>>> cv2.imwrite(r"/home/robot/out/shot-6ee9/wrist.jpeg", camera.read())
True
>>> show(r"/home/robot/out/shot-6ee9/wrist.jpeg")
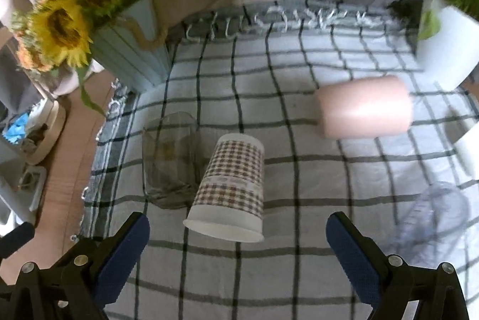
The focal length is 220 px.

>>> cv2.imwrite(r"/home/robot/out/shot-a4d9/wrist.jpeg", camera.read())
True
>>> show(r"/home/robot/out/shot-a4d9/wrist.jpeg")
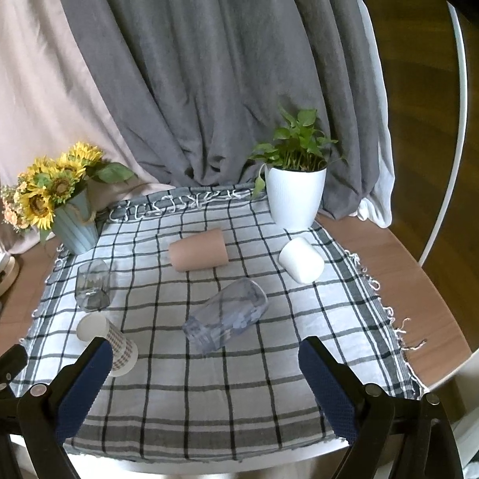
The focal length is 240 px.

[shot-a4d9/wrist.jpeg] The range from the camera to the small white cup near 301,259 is 38.9 centimetres.
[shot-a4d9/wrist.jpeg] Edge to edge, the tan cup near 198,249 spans 6.8 centimetres.
